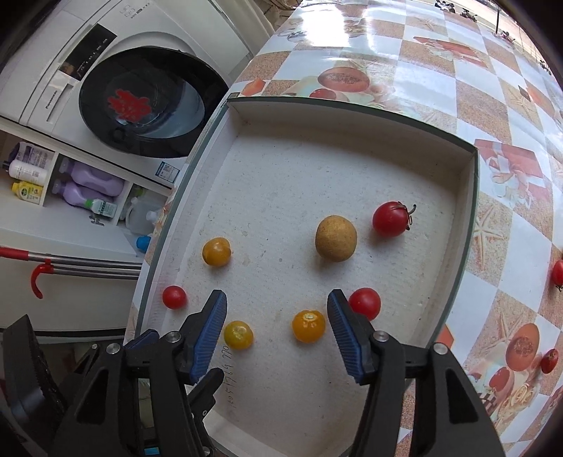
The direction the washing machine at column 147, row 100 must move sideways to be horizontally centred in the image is right.
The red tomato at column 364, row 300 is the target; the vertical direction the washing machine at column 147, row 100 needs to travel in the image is down.
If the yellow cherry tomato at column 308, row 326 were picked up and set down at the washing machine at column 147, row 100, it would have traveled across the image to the left.
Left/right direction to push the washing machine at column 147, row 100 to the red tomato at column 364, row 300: right.
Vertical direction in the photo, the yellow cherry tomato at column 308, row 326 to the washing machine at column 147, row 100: up.
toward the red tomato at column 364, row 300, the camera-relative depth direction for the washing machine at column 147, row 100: closer
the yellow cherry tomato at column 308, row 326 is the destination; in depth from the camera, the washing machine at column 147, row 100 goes closer
